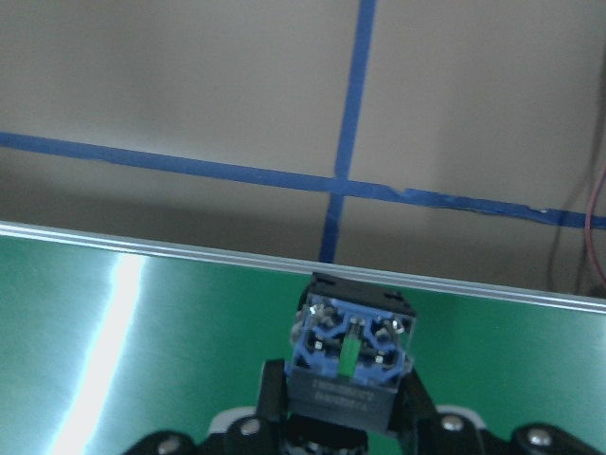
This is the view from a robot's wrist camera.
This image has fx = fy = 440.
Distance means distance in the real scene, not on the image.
The Euclidean distance from the point at (38, 171) to the point at (282, 34) measures 18.2 cm.
The Euclidean distance from the point at (135, 286) to the point at (363, 399) measures 13.9 cm.
The Euclidean distance from the point at (584, 354) to the point at (288, 30) measures 24.4 cm.
The distance between the lens and the point at (38, 171) is 29.0 cm.
Of the point at (584, 354) and the point at (363, 399), the lower depth value goes to the point at (363, 399).
From where the picture was taken, the point at (282, 34) is about 27.1 cm away.
Of the point at (288, 30) and the point at (102, 373), the one with the larger depth is the point at (288, 30).
